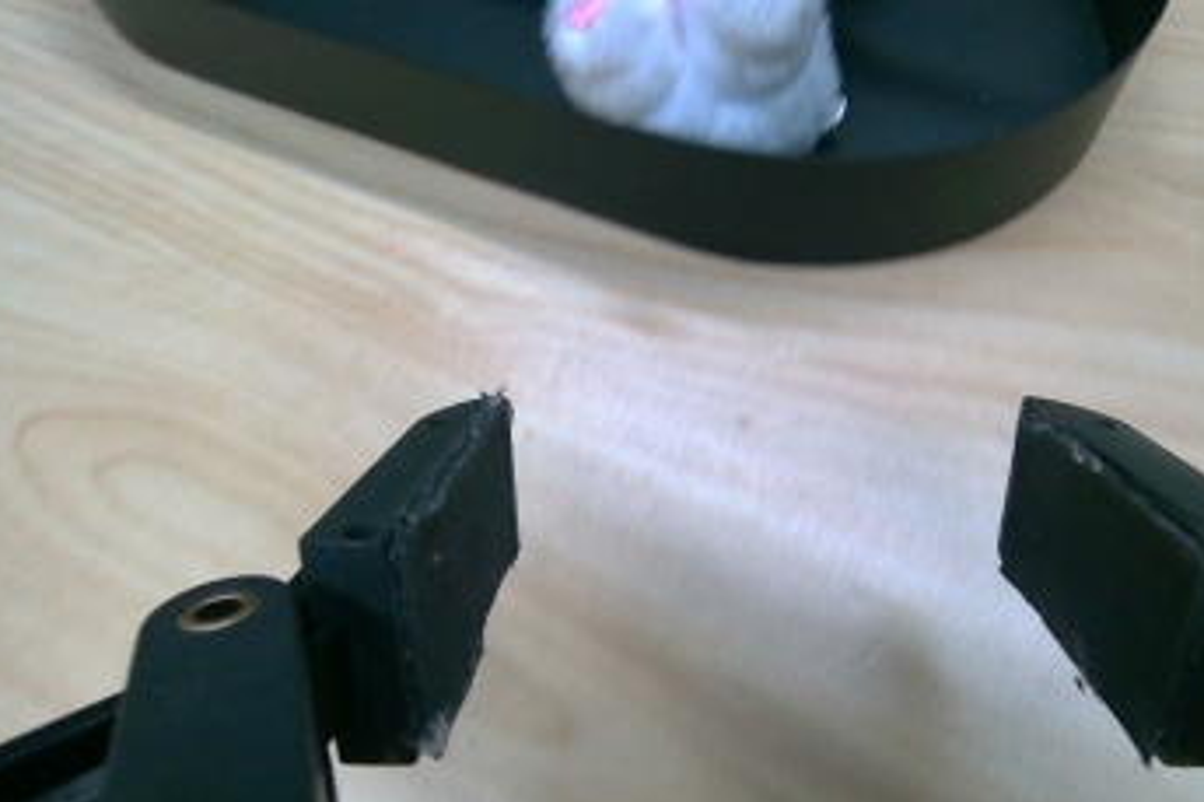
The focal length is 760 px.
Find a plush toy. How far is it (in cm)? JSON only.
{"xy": [705, 57], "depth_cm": 13.1}
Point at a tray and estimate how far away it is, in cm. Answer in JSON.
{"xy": [939, 183], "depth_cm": 14.1}
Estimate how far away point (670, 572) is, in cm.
12.9
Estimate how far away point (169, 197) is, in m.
0.176
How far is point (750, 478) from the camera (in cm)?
13.7
